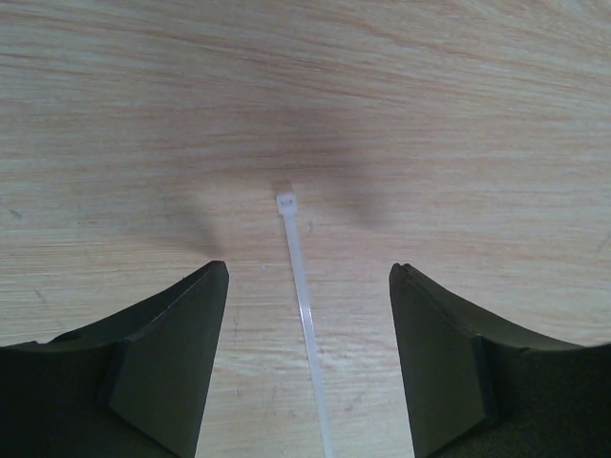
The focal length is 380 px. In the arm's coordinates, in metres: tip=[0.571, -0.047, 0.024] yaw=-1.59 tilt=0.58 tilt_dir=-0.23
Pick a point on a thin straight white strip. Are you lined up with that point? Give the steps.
Thin straight white strip: pixel (287, 200)
Going straight down, the gripper lands at: (285, 259)
Gap right in the image ≈ 0.001 m
Gap up in the image ≈ 0.027 m
Image right, in the arm's axes = (cos(yaw), sin(yaw)) = (cos(-1.59), sin(-1.59)) = (-0.019, -1.000)
Image up, in the arm's axes = (-sin(yaw), cos(yaw)) = (1.000, -0.019)
Move = gap right × image right + gap up × image up = 0.001 × (-0.019, -1.000) + 0.027 × (1.000, -0.019) = (0.027, -0.002) m
Goal = tip + move = (0.571, -0.047) + (0.027, -0.002) = (0.598, -0.049) m
Length of the move = √(0.027² + (-0.002)²) = 0.027 m
Lined up (within 0.02 m)? 0.027 ≥ 0.02, so no
